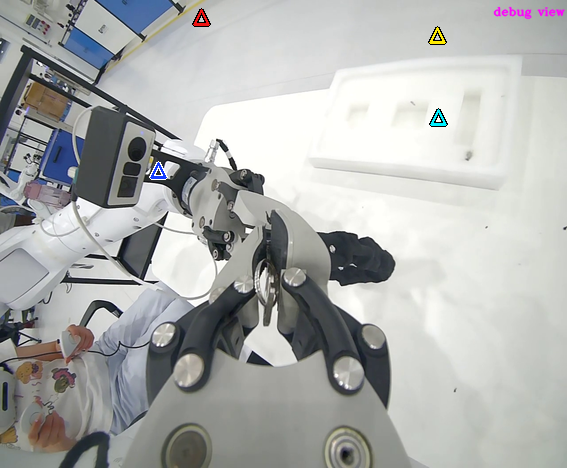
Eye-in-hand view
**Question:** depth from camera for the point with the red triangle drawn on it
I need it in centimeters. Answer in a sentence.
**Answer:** It's about 239.6 centimeters away.

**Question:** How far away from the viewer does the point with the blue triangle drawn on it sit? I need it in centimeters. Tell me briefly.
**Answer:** Somewhere near 21.8 centimeters.

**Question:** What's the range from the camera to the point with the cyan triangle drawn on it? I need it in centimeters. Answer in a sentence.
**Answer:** Its depth is about 31.9 centimeters.

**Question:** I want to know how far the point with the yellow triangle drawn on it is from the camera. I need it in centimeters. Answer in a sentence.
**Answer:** It's about 92.7 centimeters away.

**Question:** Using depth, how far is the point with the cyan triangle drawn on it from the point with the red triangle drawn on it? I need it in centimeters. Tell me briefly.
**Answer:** 333.5 centimeters

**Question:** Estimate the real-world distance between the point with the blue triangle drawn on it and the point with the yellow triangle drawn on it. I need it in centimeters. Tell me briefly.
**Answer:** Just about 145.3 centimeters.

